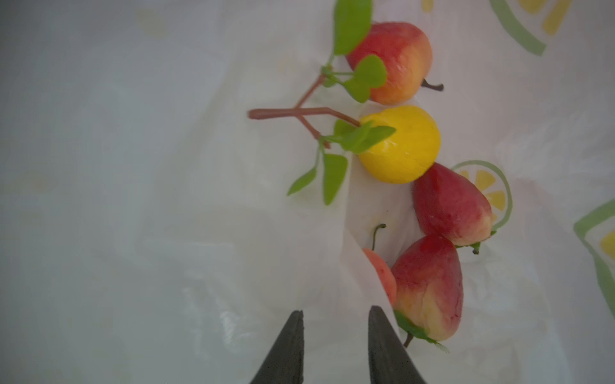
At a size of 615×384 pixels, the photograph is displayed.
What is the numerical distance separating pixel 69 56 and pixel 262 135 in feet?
0.32

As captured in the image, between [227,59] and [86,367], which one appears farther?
[227,59]

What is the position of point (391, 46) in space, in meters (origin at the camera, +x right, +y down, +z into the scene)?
(0.051, -0.104, 0.157)

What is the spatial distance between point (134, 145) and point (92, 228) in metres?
0.04

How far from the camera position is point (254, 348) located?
0.434 ft

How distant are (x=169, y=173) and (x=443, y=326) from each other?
20.0 cm

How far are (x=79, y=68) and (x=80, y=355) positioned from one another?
129mm

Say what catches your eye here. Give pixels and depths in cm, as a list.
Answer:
- strawberry (429, 289): 15.4 cm
- yellow fruit (399, 144): 15.3 cm
- red-yellow apple-like fruit (396, 63): 15.8 cm
- bag (133, 166): 11.4 cm
- small pink-orange fruit (383, 279): 15.3 cm

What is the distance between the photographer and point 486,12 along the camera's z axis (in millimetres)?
278

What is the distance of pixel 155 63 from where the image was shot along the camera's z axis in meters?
0.12

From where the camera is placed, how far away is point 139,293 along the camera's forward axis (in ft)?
0.36

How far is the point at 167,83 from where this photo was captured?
12.5 centimetres

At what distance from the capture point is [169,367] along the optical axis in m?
0.11

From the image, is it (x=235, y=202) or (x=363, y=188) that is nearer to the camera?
(x=235, y=202)

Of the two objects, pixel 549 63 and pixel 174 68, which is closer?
pixel 174 68

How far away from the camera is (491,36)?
0.30m

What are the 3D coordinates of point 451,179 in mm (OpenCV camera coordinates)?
(109, -15, 180)

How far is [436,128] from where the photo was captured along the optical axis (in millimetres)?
163
